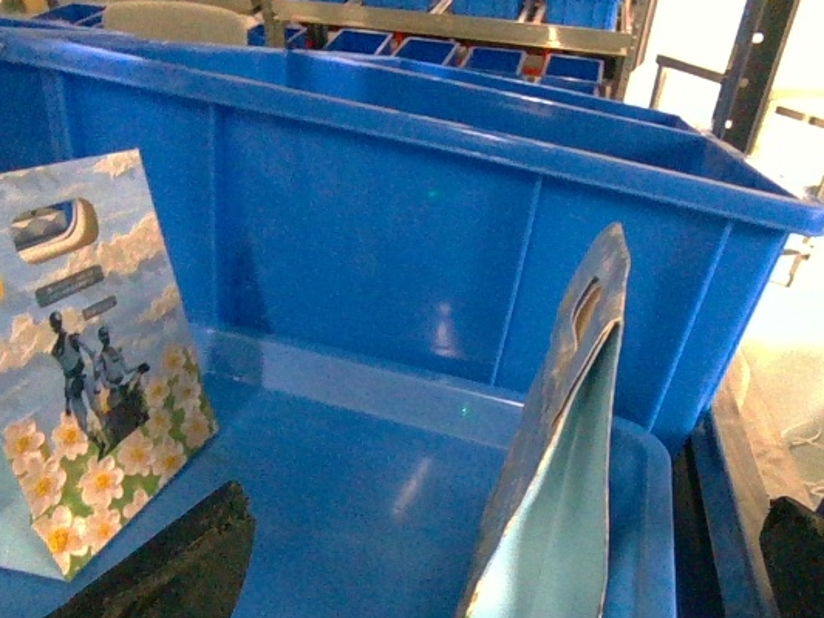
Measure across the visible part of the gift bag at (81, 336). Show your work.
Actual size ≈ 17.0 cm
Edges: (81, 161), (81, 567)
Size in pixels = 567 - 161 = 406 px
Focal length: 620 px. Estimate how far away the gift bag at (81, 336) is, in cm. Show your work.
Depth = focal length · actual size / size in pixels = 620 · 17.0 / 406 = 26.0 cm
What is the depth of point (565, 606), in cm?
21.2
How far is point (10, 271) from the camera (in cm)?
22.6
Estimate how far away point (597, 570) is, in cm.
20.0
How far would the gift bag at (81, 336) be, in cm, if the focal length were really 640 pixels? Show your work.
Depth = focal length · actual size / size in pixels = 640 · 17.0 / 406 = 26.8 cm
